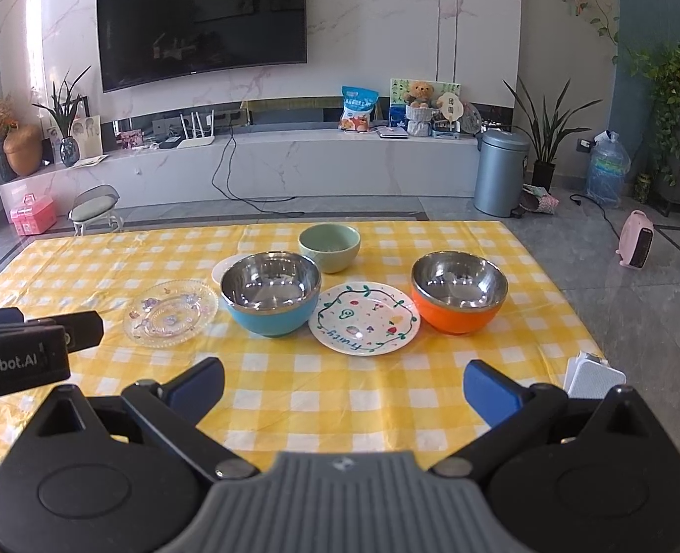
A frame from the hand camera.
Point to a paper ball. This photo doesn't show any paper ball.
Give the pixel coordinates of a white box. (593, 378)
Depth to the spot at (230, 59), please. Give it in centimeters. About 161 cm from the camera.
